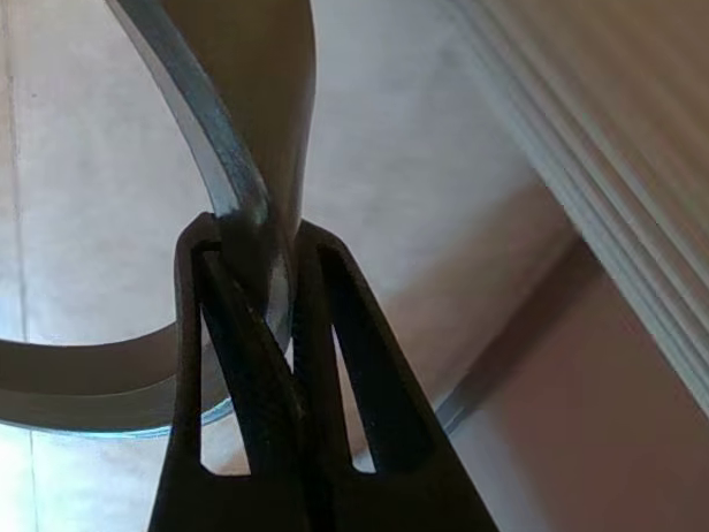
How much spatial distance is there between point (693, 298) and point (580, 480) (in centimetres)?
65.6

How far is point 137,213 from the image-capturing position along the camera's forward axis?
1.843 feet

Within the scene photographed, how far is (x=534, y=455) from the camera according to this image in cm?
92.2

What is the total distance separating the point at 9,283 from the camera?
0.57 meters

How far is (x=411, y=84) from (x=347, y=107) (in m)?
0.05

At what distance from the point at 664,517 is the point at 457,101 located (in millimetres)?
477

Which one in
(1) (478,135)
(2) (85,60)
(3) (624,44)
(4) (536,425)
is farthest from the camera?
(4) (536,425)

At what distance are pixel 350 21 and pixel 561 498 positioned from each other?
2.063ft

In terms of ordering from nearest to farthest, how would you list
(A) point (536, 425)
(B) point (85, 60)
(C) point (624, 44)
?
(C) point (624, 44) → (B) point (85, 60) → (A) point (536, 425)

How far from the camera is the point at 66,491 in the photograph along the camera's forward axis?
923 millimetres

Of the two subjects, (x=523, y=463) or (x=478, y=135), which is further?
(x=523, y=463)

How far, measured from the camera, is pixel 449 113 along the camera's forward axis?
60.6cm

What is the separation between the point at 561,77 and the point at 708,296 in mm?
100

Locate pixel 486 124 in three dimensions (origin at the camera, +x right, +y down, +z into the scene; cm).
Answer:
(10.4, -11.6, 63.7)

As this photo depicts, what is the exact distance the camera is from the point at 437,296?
0.84 m

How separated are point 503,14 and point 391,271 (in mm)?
451

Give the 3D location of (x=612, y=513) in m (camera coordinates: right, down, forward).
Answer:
(0.267, 0.262, 0.843)

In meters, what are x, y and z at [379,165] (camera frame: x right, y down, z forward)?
(0.018, -0.083, 0.624)

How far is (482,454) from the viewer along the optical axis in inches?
39.60

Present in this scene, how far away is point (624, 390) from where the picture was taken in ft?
2.66

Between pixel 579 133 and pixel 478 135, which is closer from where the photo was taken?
pixel 579 133

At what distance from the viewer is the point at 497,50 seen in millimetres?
338

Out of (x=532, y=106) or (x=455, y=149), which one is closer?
(x=532, y=106)
